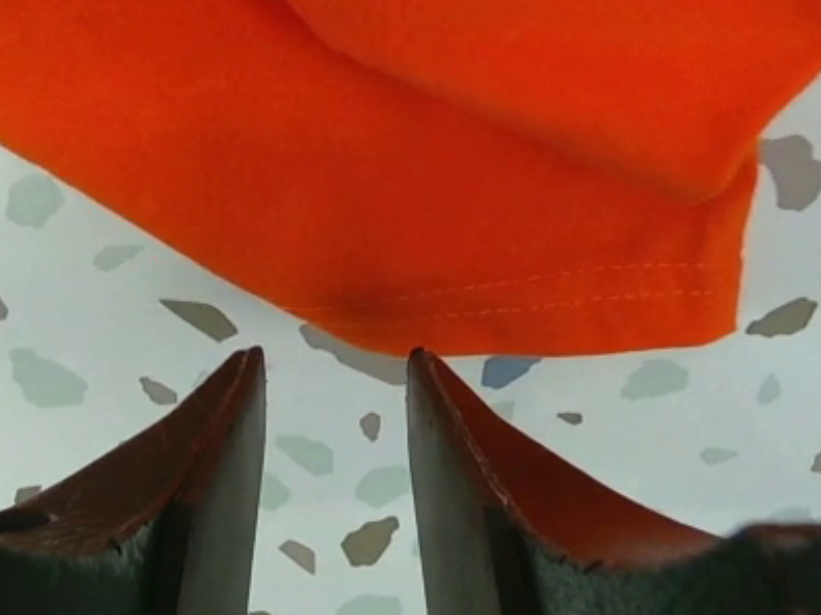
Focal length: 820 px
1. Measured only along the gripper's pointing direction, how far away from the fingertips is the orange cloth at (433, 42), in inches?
About 1.6 in.
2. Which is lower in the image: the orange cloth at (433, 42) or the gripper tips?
The gripper tips.
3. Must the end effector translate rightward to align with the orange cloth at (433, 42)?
Yes.
